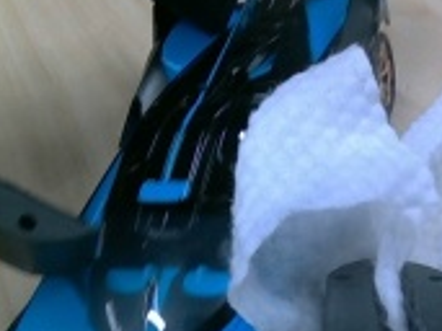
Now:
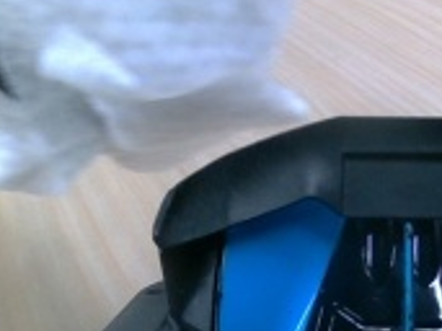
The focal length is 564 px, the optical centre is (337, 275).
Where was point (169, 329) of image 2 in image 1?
on the gripper
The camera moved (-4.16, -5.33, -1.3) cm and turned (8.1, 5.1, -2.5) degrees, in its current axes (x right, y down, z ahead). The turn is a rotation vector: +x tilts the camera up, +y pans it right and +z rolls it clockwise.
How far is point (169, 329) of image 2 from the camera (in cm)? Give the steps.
Same point in image 1: it moves with the camera, so can't triangulate
Estimated depth: about 7.8 cm
